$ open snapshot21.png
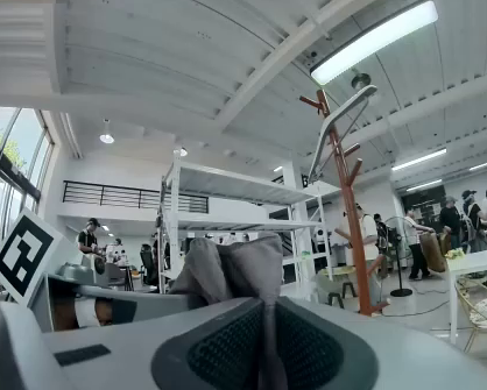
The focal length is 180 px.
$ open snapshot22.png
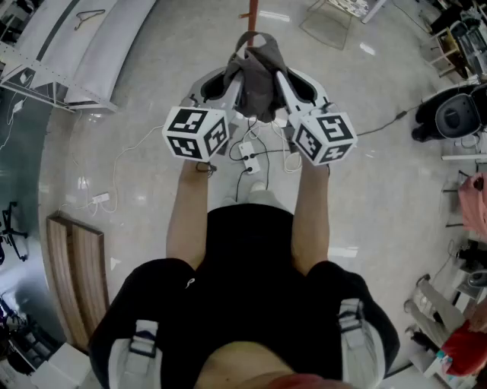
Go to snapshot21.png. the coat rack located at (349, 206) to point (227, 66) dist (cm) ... 201
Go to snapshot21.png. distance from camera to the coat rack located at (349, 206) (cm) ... 48
